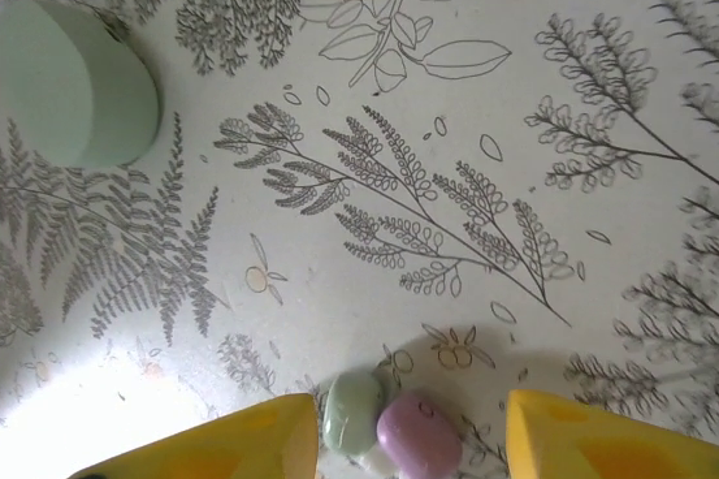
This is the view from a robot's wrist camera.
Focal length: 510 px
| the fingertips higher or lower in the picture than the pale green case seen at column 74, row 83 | lower |
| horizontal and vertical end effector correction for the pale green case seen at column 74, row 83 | 0.095 m left, then 0.047 m up |
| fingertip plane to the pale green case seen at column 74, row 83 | 0.078 m |
